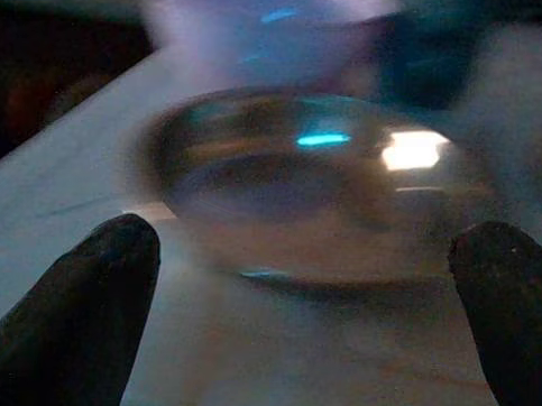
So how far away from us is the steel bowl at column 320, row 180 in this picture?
Around 21 centimeters.

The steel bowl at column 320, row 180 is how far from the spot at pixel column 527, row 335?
About 14 centimeters.

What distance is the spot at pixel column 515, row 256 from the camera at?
Estimated at 8 centimeters.

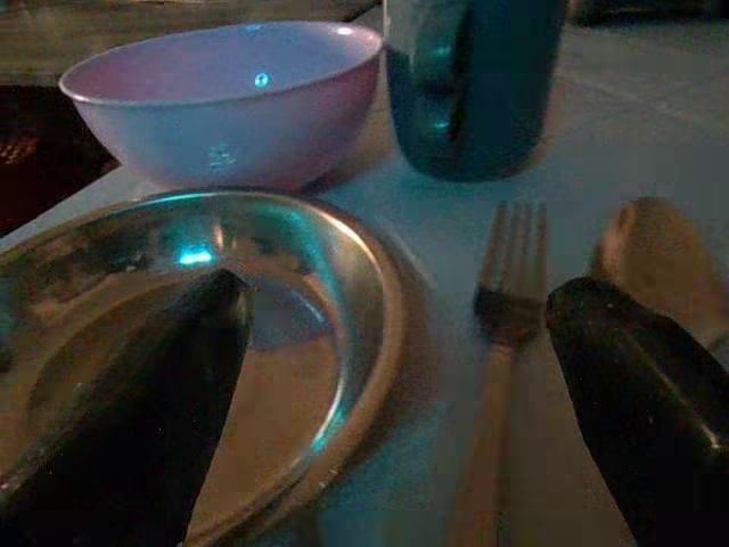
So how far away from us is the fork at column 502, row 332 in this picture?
Around 14 centimeters.

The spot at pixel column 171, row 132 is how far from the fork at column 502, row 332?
About 13 centimeters.

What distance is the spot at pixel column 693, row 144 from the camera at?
Estimated at 24 centimeters.

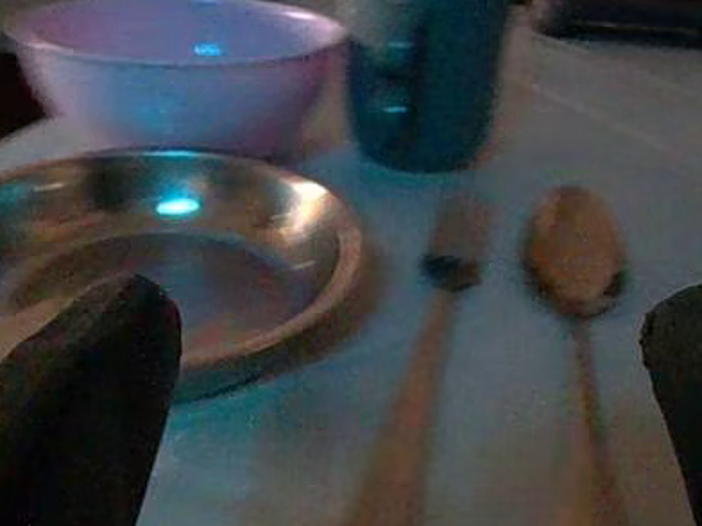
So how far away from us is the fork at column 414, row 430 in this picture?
Around 18 centimeters.

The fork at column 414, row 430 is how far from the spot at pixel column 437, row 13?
About 17 centimeters.

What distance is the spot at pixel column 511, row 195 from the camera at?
Estimated at 32 centimeters.

